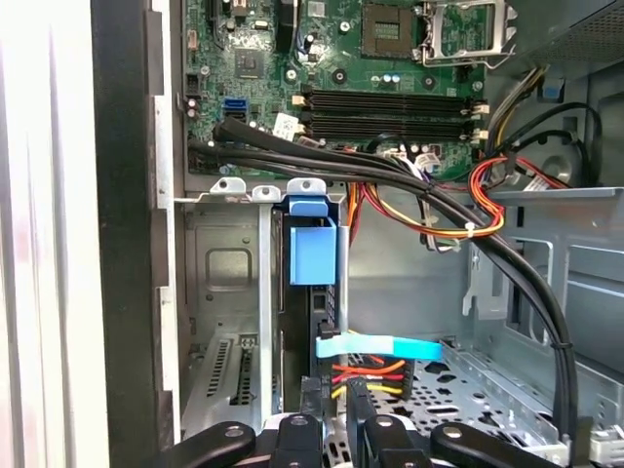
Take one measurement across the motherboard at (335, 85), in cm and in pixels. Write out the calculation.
Real size ≈ 24.1 cm
Edge pixels: (185, 80), (481, 91)
Apparent size = √((481 - 185)² + (91 - 80)²) = 296 px
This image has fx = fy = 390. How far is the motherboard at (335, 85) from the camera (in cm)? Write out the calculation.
Distance from the camera = focal length · real size / apparent size = 390 · 24.1 / 296 = 31.8 cm
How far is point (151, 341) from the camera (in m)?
0.153
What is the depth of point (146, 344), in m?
0.153
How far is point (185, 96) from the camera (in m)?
0.286
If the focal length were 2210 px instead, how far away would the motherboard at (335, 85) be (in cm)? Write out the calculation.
Distance from the camera = focal length · real size / apparent size = 2210 · 24.1 / 296 = 179.9 cm
